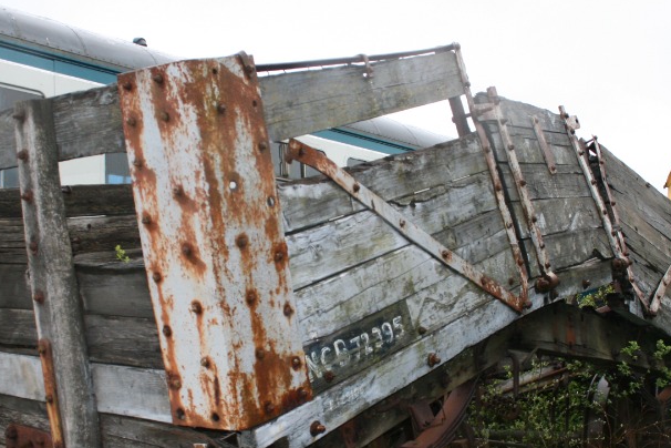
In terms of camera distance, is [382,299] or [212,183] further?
[382,299]

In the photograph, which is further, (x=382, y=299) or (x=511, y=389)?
(x=511, y=389)

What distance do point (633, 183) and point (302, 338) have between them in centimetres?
336

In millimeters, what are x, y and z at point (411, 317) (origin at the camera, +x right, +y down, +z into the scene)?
(278, 343, 3107)

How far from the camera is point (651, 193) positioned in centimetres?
558

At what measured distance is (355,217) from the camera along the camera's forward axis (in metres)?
2.96

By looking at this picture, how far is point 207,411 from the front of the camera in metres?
2.42

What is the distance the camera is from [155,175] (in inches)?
96.1

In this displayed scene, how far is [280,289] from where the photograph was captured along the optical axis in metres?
2.58

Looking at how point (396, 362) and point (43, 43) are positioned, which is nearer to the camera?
point (396, 362)

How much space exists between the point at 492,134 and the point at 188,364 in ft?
6.44

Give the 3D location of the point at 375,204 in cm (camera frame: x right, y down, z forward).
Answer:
(14, -7, 304)

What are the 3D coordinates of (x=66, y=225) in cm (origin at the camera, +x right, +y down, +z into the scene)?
(-88, 1, 283)

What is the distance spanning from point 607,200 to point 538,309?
104 centimetres

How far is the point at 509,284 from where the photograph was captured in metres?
3.63

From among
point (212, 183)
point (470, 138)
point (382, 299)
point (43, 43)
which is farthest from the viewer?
point (43, 43)

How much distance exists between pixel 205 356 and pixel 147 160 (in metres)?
0.58

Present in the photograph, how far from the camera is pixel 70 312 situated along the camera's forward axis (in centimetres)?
279

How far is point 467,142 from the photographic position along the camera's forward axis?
3.66 metres

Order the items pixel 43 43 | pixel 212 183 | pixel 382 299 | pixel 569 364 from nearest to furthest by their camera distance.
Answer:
pixel 212 183
pixel 382 299
pixel 569 364
pixel 43 43

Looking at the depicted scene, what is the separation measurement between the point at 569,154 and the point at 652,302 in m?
1.06

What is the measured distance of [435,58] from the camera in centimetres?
359

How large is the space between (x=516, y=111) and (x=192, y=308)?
2.22 m
